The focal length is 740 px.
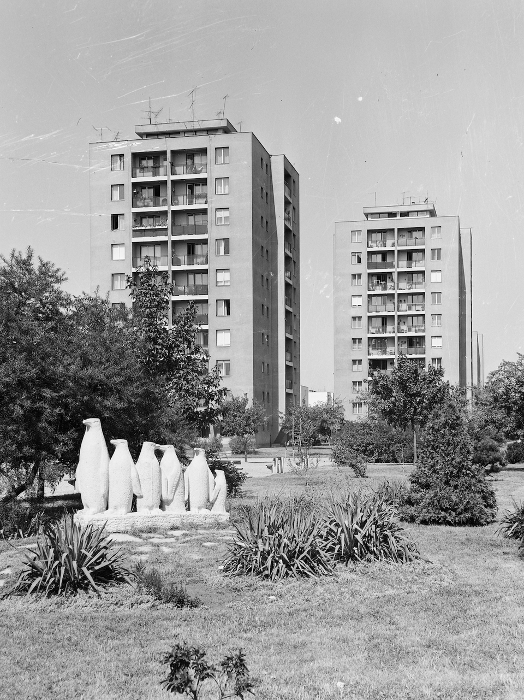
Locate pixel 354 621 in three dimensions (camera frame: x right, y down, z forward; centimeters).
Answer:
(94, 276, 753)

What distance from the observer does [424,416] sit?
35.9m

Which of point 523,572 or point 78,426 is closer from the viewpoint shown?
point 523,572

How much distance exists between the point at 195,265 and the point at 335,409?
17952 millimetres

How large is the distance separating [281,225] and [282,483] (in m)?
47.7

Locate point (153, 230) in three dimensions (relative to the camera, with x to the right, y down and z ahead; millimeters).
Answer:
(-9381, -10251, 63812)

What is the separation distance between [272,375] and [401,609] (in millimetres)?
59794

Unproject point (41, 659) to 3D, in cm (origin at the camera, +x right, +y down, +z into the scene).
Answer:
(-186, 260, 624)

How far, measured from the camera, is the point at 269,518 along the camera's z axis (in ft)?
32.6

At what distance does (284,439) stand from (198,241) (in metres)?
19.5

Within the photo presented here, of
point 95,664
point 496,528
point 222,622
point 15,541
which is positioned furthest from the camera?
point 496,528

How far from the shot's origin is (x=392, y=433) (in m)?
37.0

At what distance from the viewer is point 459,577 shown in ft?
32.0

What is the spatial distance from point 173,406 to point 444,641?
12361mm

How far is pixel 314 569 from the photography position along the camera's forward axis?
9.52 meters

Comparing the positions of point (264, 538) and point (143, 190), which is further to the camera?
point (143, 190)

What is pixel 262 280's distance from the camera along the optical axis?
65.8 metres

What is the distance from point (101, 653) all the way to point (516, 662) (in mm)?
3509

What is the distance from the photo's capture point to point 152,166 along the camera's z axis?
211 feet

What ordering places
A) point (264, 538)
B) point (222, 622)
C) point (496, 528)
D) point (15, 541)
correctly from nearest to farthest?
point (222, 622)
point (264, 538)
point (15, 541)
point (496, 528)

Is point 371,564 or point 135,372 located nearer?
point 371,564

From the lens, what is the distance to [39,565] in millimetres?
8375

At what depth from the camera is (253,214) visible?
209 feet
